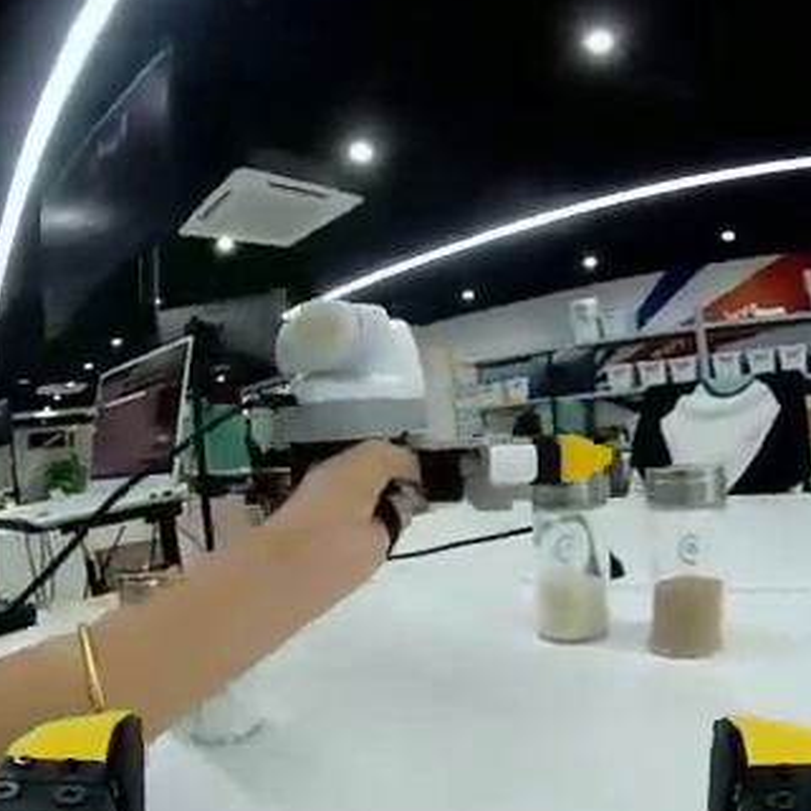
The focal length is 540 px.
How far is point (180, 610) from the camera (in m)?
0.199
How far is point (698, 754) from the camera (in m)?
0.205
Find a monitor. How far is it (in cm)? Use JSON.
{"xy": [142, 390], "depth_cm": 84.8}
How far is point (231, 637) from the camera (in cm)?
20.8
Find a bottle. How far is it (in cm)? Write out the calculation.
Position in the image: (569, 587)
Edge pixels: (536, 559), (605, 559)
Span in the image = 605 − 536 = 69 px
Physical span ≈ 4.9 cm
Depth = focal length × physical span / span in the image = 540 × 4.9 / 69 = 38.3 cm
